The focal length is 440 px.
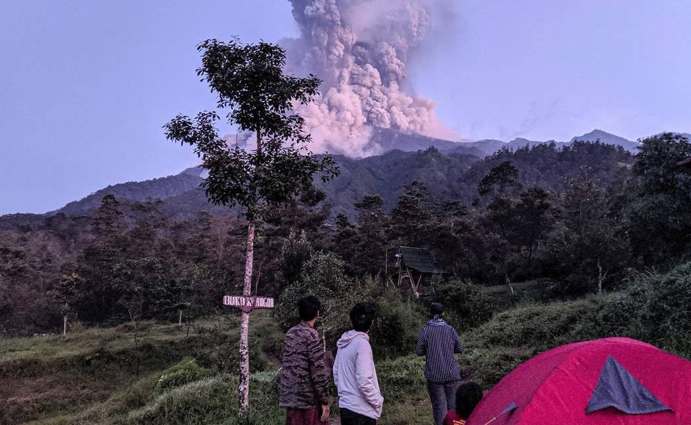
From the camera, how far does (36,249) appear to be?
5464cm

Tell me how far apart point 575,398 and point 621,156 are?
86959 millimetres

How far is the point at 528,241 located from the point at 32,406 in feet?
104

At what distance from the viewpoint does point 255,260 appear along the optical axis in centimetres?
3902

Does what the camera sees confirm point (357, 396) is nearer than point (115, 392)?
Yes

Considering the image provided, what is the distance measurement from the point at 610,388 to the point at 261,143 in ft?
21.2

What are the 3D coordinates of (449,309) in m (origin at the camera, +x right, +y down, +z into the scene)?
(5.13, 4.80, 21.52)

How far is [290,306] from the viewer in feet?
55.4

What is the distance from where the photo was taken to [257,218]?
7.63 m

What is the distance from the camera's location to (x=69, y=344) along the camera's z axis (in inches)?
1046

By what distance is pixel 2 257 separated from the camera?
35289 millimetres

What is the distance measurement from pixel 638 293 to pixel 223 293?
2513 centimetres

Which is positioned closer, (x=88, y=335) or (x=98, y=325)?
(x=88, y=335)

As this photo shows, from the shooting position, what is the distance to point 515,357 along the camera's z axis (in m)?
11.0

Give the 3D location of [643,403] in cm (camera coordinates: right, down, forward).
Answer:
(229, 147, 329)

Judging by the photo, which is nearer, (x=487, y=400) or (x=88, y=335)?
(x=487, y=400)

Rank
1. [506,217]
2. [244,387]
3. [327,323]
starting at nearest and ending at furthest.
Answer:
1. [244,387]
2. [327,323]
3. [506,217]

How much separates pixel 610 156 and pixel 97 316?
8037 cm

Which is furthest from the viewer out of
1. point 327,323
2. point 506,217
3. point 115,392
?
point 506,217

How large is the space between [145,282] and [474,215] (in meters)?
29.2

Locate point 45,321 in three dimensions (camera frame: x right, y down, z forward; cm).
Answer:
(-2438, 885, 3651)

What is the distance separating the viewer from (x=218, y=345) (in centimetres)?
2367

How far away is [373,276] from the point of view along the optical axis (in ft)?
104
